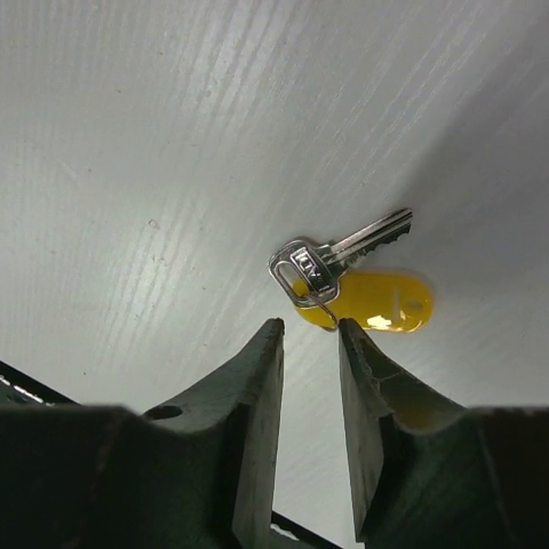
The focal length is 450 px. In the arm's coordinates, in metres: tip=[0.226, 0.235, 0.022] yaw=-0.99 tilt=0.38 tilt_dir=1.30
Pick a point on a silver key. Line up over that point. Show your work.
Silver key: pixel (320, 265)
Spot straight below the gripper: (319, 306)
Gap right in the image ~ 0.000 m
Gap up in the image ~ 0.017 m
Image right, in the arm's axes = (cos(yaw), sin(yaw)) = (cos(-0.99), sin(-0.99)) = (0.549, -0.836)
Image up, in the arm's axes = (-sin(yaw), cos(yaw)) = (0.836, 0.549)
Move = gap right * image right + gap up * image up = 0.000 * (0.549, -0.836) + 0.017 * (0.836, 0.549) = (0.014, 0.009) m
New position = tip + move = (0.226, 0.235) + (0.014, 0.009) = (0.240, 0.244) m
Distance to move = sqrt(0.014**2 + 0.009**2) = 0.017 m
Lined up before the move (within 0.02 m)? 0.017 < 0.02, so yes
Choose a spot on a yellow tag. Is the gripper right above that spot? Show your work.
Yellow tag: pixel (387, 302)
Spot straight below the gripper: (319, 306)
Gap right in the image ~ 0.024 m
Gap up in the image ~ 0.005 m
Image right, in the arm's axes = (cos(yaw), sin(yaw)) = (cos(-0.99), sin(-0.99)) = (0.549, -0.836)
Image up, in the arm's axes = (-sin(yaw), cos(yaw)) = (0.836, 0.549)
Move = gap right * image right + gap up * image up = 0.024 * (0.549, -0.836) + 0.005 * (0.836, 0.549) = (0.017, -0.017) m
New position = tip + move = (0.226, 0.235) + (0.017, -0.017) = (0.243, 0.218) m
Distance to move = sqrt(0.017**2 + (-0.017)**2) = 0.024 m
Lined up (within 0.02 m)? 0.024 >= 0.02, so no
